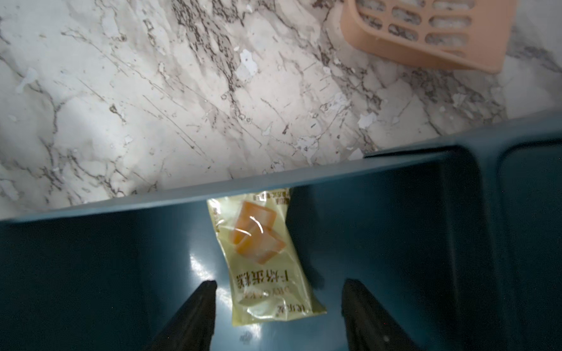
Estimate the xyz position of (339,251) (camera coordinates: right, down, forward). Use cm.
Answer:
(3.7, 4.4, 13.5)

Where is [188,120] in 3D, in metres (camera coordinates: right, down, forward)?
(-0.055, -0.031, 0.125)

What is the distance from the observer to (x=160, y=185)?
0.124 metres

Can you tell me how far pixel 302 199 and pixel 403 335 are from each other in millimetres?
77

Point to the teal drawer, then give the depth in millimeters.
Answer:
(67,265), 78 millimeters

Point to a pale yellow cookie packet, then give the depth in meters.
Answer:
[259,249], 0.106 meters

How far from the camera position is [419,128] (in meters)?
0.144

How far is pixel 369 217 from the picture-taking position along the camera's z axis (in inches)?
5.38

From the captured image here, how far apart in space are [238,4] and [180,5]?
0.034 m

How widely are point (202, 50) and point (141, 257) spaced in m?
0.120

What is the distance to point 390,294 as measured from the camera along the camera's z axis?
0.458 ft

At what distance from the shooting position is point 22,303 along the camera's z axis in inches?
2.50

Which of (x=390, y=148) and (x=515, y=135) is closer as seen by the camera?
(x=515, y=135)

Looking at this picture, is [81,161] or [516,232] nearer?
[516,232]

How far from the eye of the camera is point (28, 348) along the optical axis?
0.210ft

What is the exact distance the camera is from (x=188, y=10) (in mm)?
123

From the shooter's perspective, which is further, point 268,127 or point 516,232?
point 268,127

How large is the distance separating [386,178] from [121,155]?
161mm

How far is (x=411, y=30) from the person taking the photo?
0.462ft
